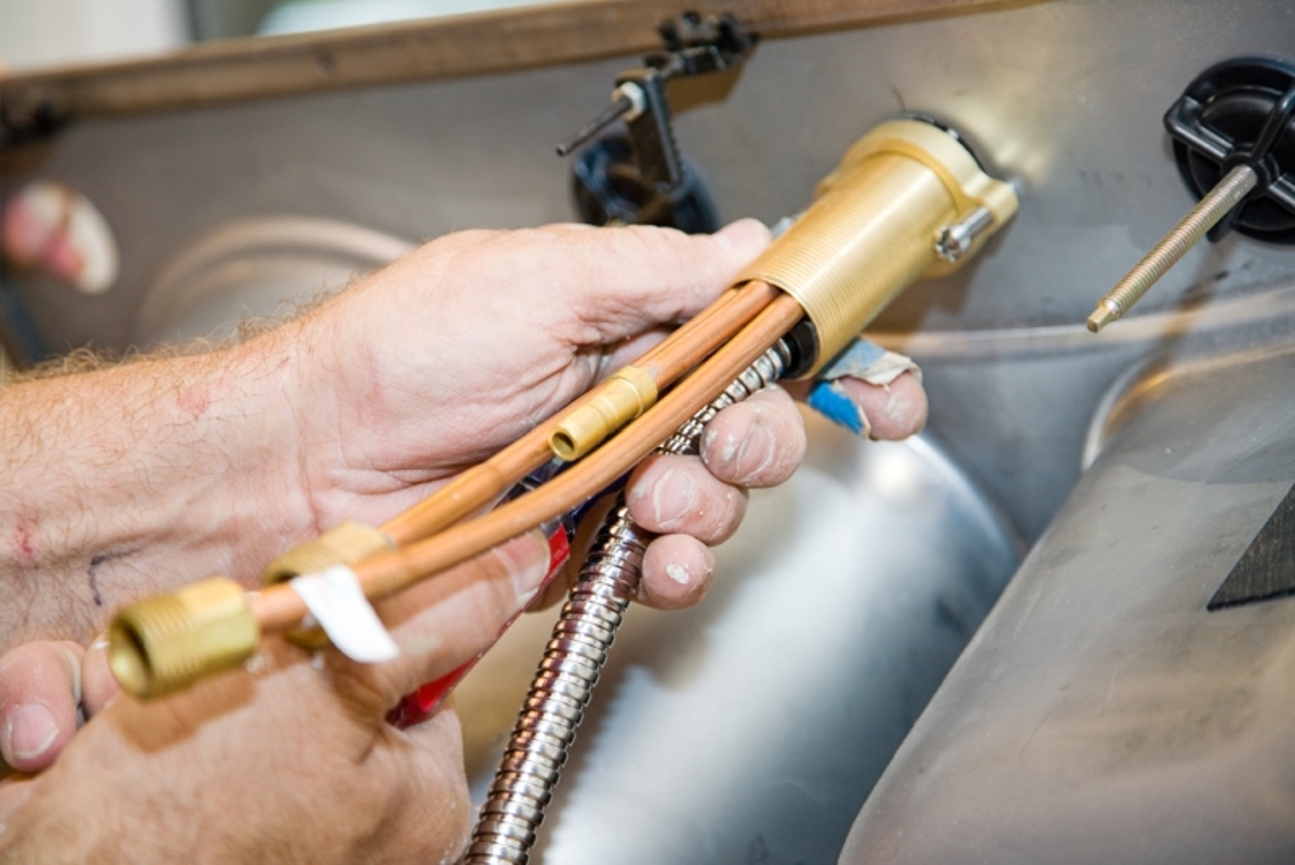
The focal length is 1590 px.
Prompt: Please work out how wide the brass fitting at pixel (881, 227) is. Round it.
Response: Around 4 cm.

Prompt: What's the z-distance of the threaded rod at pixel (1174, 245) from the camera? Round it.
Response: Around 42 cm.

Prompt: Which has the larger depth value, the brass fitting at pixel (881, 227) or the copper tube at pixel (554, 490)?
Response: The brass fitting.

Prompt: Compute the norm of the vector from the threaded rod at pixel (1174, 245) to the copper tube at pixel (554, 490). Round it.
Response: Around 18 cm.

